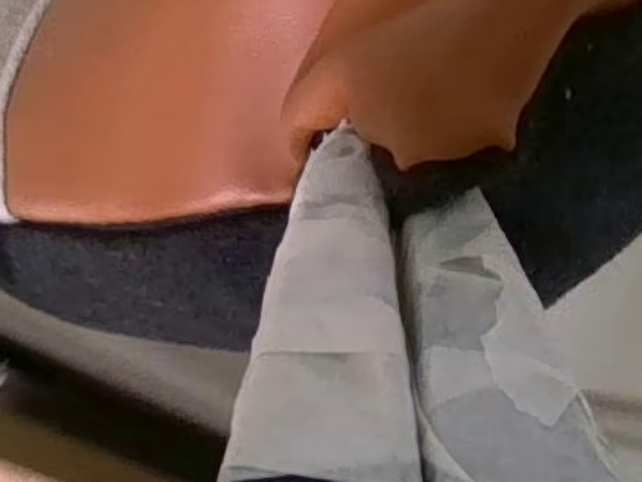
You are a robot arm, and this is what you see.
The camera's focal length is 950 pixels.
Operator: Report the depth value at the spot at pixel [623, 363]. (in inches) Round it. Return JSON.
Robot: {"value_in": 31}
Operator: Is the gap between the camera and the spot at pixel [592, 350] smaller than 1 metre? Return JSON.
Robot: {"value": true}
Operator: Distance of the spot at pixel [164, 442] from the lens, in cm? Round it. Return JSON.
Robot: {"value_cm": 99}
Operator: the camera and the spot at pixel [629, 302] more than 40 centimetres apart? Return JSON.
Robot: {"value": true}
